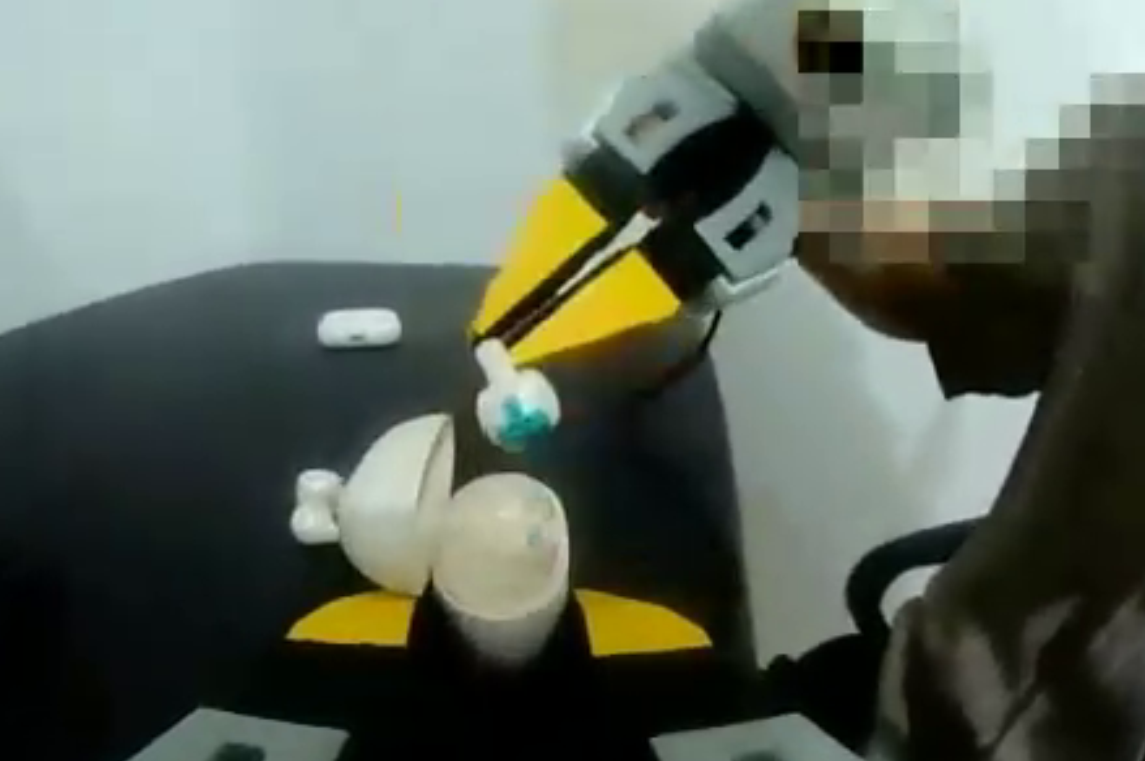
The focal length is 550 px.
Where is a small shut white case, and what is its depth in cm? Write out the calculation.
Location: (358, 329)
Endpoints: (316, 328), (400, 328)
Apparent size = 400 - 316 = 84 px
Physical size: about 6.0 cm
Depth = focal length * physical size / apparent size = 550 * 6.0 / 84 = 39.3 cm
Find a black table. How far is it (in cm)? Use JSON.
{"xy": [40, 454], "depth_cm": 19.6}
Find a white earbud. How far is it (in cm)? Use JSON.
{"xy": [316, 506], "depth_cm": 16.6}
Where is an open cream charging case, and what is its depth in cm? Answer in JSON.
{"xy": [499, 556], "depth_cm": 10.1}
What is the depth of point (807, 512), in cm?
73.7
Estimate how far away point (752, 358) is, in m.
0.706
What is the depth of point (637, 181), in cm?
15.6
